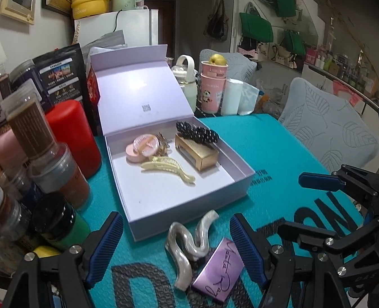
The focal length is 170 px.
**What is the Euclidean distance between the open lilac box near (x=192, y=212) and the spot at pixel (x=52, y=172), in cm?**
22.1 centimeters

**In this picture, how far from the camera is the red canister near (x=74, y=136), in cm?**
25.7 centimeters

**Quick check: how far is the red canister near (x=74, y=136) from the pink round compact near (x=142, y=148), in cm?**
13.9 centimeters

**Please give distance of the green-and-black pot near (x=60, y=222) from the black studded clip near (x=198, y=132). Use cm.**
29.6 centimeters

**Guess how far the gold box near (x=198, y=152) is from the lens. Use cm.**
33.8 centimeters

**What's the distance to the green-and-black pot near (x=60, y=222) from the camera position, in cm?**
16.0 centimeters

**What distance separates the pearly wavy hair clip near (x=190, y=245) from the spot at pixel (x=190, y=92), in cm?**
42.1 centimeters

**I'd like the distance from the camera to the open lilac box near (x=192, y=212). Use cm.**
24.9 centimeters

